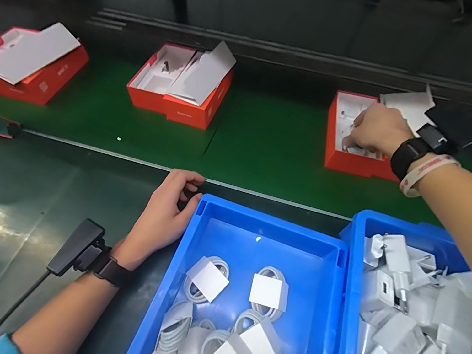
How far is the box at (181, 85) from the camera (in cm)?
53.4
